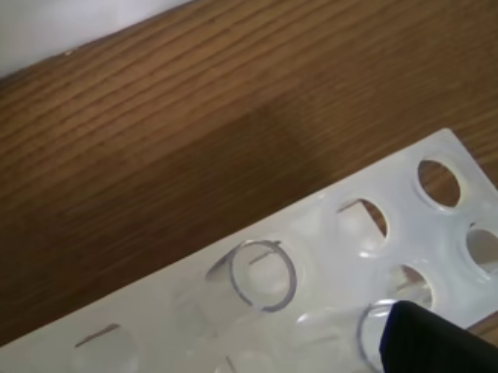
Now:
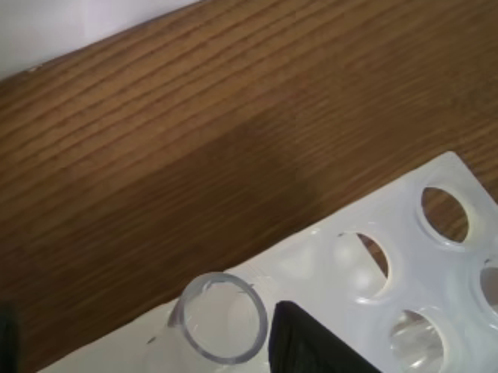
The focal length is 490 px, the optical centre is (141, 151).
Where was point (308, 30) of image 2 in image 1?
[327, 16]
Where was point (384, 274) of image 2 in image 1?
[382, 233]
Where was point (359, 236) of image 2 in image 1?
[362, 201]
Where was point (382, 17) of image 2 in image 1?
[399, 4]
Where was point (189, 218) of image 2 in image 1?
[214, 189]
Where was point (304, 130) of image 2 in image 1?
[321, 110]
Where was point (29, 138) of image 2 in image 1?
[68, 115]
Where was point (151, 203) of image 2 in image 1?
[179, 175]
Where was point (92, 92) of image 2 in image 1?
[125, 74]
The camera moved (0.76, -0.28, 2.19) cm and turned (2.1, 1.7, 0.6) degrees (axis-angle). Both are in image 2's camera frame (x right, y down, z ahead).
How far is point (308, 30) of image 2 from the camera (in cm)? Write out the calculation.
Match in image 1: (327, 16)
Lens distortion: small
Corrected for the turn = (327, 16) rotated by (-2.1, -1.7, -0.6) degrees = (308, 35)
Shift in y = 35 − 30 = 5 px, too small to triangulate
Estimated depth ≈ 27.7 cm
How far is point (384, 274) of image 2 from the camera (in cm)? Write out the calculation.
Match in image 1: (382, 233)
Lens distortion: small
Corrected for the turn = (382, 233) rotated by (-2.1, -1.7, -0.6) degrees = (367, 248)
Shift in y = 248 − 274 = -26 px
Pixels from centre = 248 − 151 = 97 px
Depth = (focal length × move down − pixels from centre × move ahead) / shift = (490 × (-0.28) − 97 × 2.19) / (-26) = (-137.2 − 212.43) / (-26) = -349.63 / (-26) = 13.4 cm
